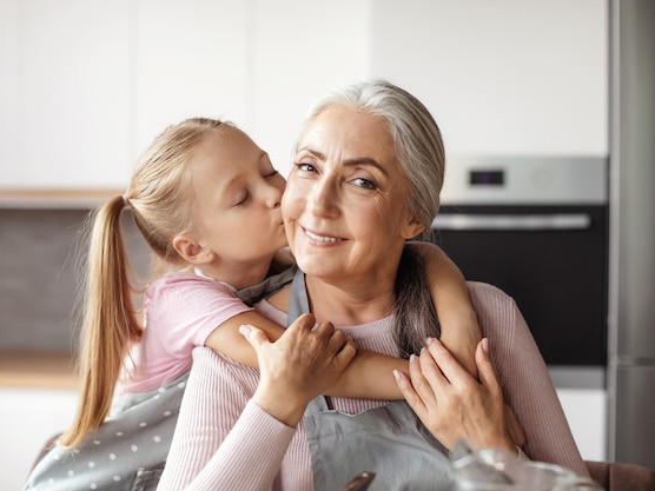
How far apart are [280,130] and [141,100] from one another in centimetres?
51

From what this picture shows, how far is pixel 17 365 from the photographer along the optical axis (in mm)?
3378

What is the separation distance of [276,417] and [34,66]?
7.96ft

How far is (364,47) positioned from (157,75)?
0.74 m

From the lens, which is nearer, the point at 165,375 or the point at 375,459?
the point at 375,459

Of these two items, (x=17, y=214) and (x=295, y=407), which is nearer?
(x=295, y=407)

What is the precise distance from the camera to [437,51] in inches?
111

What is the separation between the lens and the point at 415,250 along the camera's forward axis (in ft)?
5.25

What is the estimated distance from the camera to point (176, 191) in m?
1.59

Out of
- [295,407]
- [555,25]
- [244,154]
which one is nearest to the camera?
[295,407]

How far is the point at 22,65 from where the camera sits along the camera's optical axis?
3272 mm

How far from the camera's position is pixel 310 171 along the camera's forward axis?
1384 millimetres

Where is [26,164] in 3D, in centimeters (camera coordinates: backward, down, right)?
(-328, -30, -110)

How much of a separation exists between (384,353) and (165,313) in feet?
1.29

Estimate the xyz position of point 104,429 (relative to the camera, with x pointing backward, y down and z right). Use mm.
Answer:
(-1553, 318, -386)

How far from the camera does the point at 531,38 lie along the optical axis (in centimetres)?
280

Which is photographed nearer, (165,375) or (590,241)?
(165,375)

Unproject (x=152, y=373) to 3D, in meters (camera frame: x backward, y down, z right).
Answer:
(-1.63, 0.23, -0.32)

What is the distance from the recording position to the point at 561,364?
2.83 m

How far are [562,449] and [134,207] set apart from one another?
868 millimetres

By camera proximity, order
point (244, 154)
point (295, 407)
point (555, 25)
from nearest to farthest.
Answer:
point (295, 407)
point (244, 154)
point (555, 25)

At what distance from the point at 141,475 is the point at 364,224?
1.95 ft

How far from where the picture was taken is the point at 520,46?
280 cm
